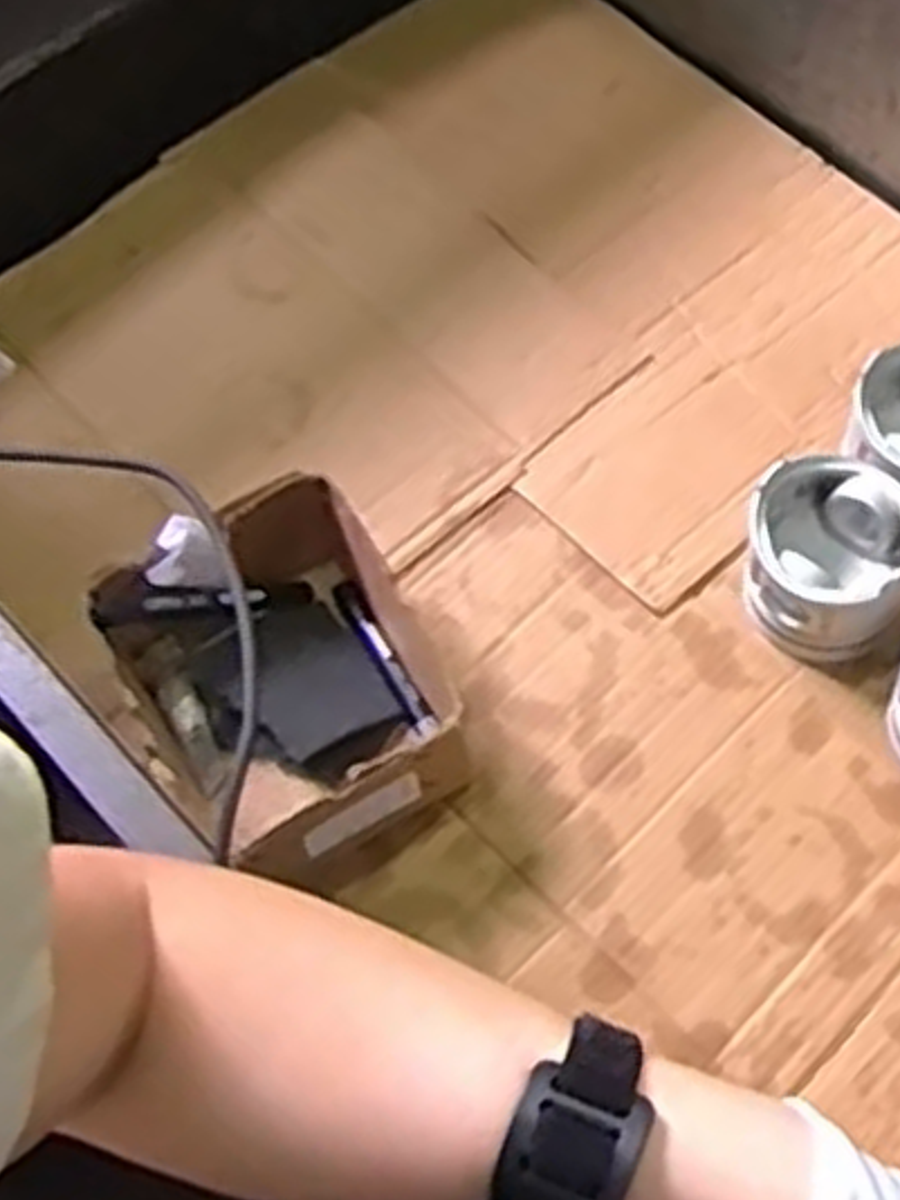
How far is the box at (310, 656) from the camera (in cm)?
85.9
